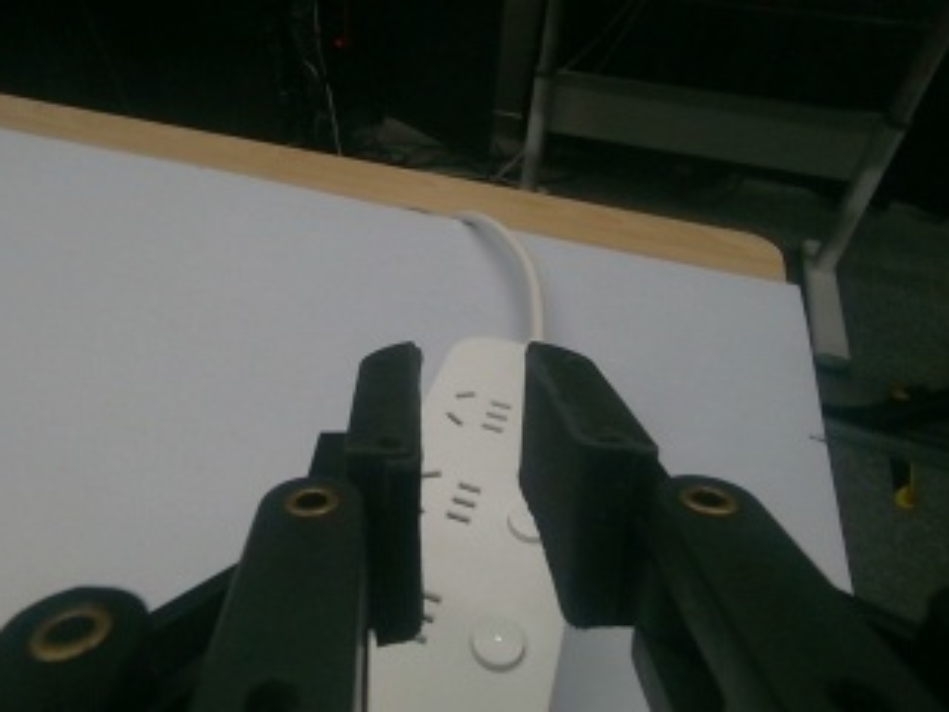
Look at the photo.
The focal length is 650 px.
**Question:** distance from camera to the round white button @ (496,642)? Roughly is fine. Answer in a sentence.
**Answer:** The round white button @ (496,642) appears at a camera distance of 17 centimeters.

